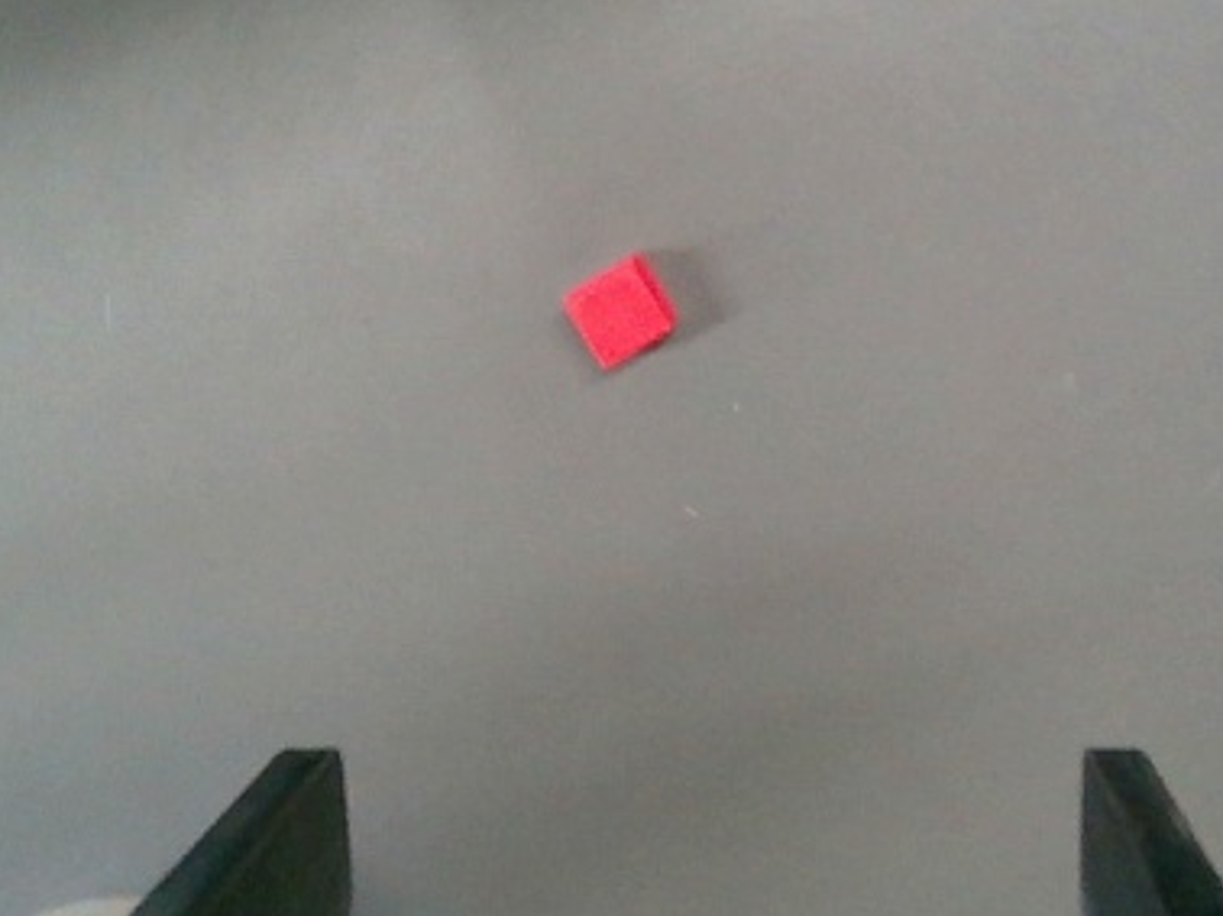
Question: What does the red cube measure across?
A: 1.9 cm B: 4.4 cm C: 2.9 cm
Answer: B

